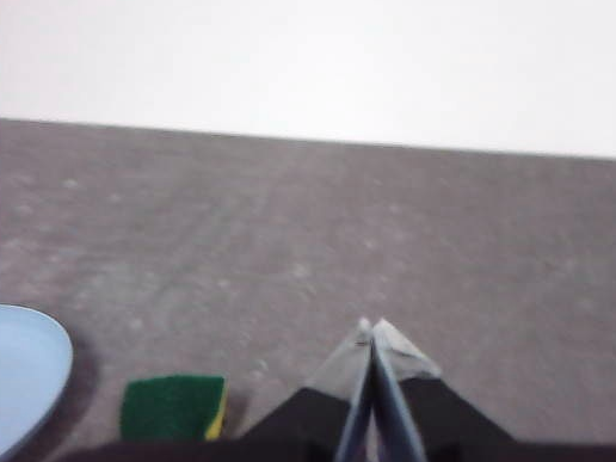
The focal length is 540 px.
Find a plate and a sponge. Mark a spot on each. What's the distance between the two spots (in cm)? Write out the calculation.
Plate: at (28, 347), depth ≈ 43.7 cm
Sponge: at (179, 407), depth ≈ 36.0 cm
Offset across the image ≈ 15.2 cm
Depth offset = 43.7 - 36.0 = 7.7 cm
Total distance = √(offset across the image² + depth offset²) = √(15.2² + 7.7²) = 17.0 cm
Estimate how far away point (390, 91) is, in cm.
79.6
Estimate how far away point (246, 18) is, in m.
0.773
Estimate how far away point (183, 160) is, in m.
0.776
